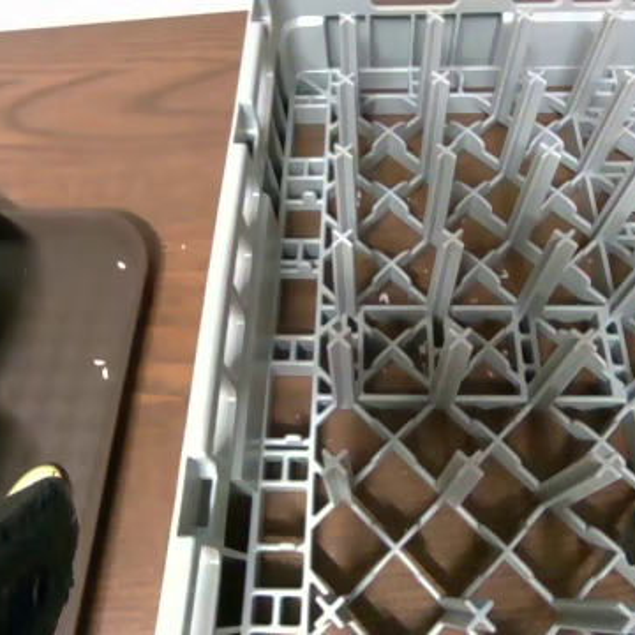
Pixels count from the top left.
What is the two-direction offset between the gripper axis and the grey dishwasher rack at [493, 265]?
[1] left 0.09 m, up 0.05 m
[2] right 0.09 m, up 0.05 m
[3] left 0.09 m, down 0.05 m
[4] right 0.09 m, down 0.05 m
4
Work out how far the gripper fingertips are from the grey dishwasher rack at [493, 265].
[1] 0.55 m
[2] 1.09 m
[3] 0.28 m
3
